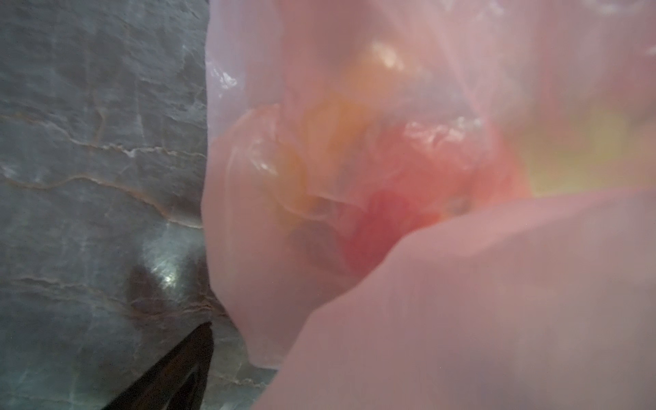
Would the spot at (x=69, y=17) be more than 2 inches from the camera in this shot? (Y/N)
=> Y
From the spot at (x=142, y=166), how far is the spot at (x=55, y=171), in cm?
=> About 3.0 centimeters apart.
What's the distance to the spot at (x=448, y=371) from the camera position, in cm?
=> 9.5 centimeters, roughly.
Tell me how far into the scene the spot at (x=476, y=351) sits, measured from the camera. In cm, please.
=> About 11.1 centimeters.
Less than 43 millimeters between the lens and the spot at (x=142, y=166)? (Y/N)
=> N
